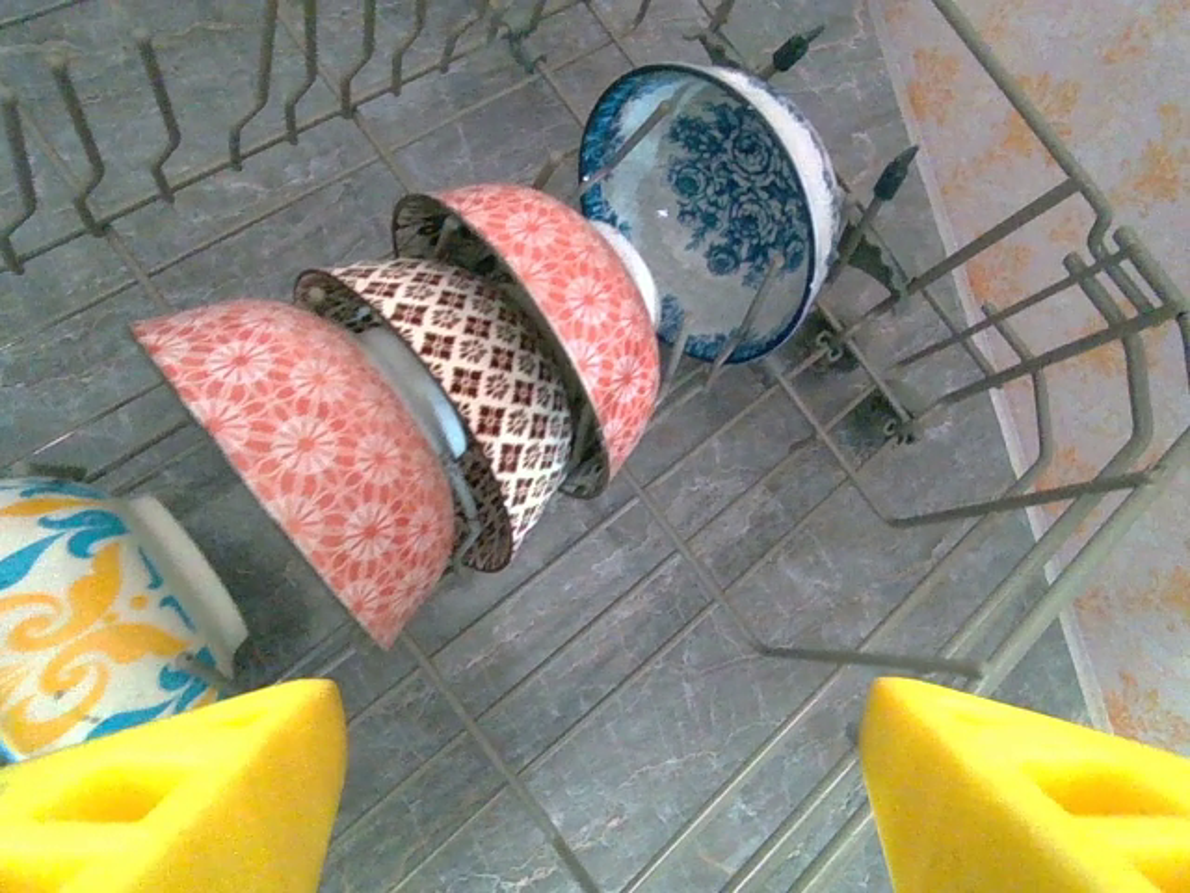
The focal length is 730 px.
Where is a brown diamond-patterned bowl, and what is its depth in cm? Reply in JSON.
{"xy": [476, 343], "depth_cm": 20.5}
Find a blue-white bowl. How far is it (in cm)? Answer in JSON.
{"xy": [729, 186], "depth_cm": 30.3}
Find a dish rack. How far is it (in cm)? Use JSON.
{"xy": [869, 432], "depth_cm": 38.1}
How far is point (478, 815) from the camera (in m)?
0.291
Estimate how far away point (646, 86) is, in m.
0.277
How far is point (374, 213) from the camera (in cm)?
34.2
